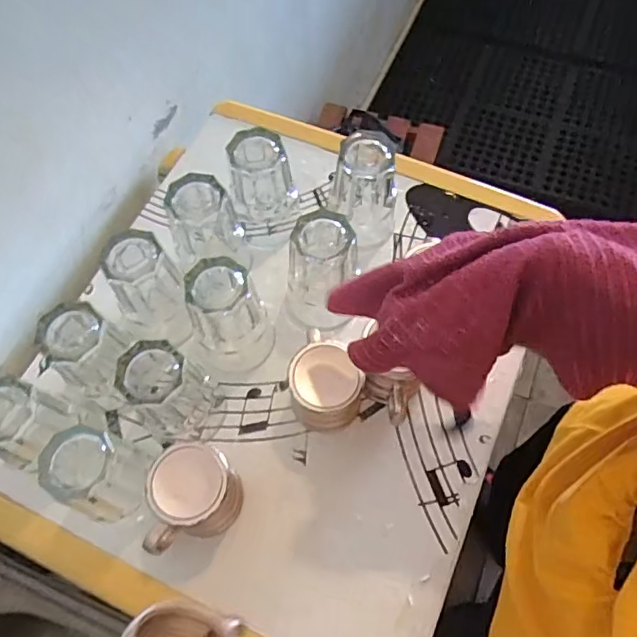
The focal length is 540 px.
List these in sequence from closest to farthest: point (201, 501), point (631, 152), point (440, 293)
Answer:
point (440, 293) < point (201, 501) < point (631, 152)

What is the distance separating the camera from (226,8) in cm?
149.9

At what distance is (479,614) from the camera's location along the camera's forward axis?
1.17 meters

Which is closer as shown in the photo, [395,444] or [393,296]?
[393,296]

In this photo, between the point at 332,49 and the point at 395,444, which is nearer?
the point at 395,444

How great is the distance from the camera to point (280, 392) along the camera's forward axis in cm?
60.9

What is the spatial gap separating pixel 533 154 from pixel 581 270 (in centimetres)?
170.8

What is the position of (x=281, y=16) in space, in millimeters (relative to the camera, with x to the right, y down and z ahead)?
(-108, -879, 1582)

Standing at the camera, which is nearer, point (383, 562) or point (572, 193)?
point (383, 562)

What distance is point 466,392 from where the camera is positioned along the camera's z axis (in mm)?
430

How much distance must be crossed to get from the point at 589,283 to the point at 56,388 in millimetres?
499

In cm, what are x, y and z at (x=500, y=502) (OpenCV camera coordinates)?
(40.8, 41.3, 122.3)

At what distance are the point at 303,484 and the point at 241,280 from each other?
222mm

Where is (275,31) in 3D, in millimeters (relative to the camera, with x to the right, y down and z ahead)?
(-128, -861, 1635)

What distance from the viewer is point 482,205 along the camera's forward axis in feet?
2.35

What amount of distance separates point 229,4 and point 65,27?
18.21 inches

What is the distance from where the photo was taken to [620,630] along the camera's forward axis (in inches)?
11.34

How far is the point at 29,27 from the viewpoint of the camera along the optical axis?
1.49 metres

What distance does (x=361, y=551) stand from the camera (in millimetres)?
544

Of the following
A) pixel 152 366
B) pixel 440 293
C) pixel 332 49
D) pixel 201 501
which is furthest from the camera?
pixel 332 49

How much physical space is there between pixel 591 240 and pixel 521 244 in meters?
0.04

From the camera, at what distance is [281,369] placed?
0.62m

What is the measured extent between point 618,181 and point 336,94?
0.95m
